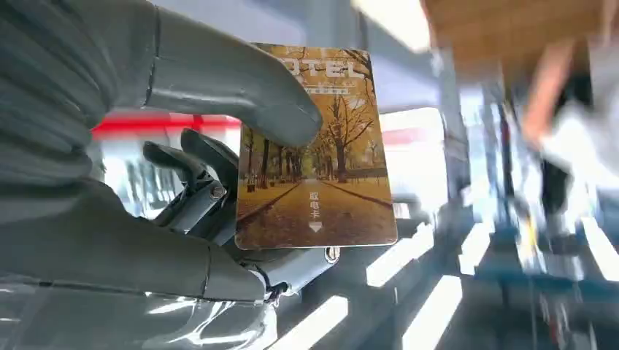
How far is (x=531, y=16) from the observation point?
0.229 metres

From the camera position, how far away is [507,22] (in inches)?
9.33

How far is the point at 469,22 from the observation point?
0.243 metres

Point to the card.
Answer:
(314, 150)
